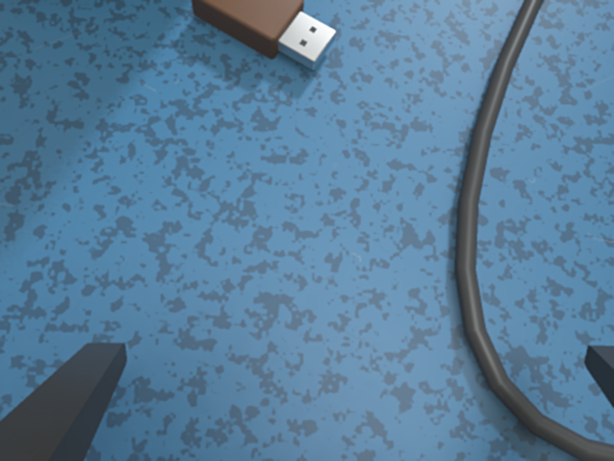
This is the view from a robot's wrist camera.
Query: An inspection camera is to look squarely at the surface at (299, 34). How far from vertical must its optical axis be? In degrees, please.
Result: 0 degrees
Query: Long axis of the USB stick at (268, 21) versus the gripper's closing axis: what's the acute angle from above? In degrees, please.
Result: 31 degrees
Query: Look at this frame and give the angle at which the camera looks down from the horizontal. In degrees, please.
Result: 72 degrees
